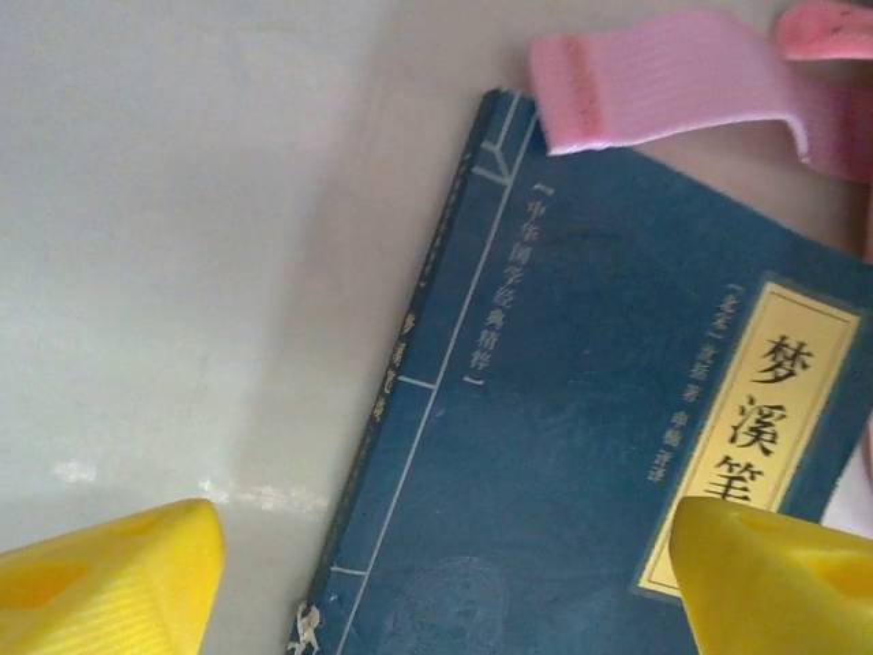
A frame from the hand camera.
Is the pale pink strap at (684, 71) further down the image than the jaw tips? No.
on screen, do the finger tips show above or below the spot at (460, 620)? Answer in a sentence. The finger tips appear above the spot at (460, 620) in the photo.
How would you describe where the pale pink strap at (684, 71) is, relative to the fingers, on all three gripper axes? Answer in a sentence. The arm brings its fingertips to the pale pink strap at (684, 71) by translating the gripper 2.2 inches right, 2.8 inches up and 2.7 inches forward.
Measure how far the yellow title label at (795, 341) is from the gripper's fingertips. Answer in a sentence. The gap between the jaw tips and the yellow title label at (795, 341) is about 4.3 inches.
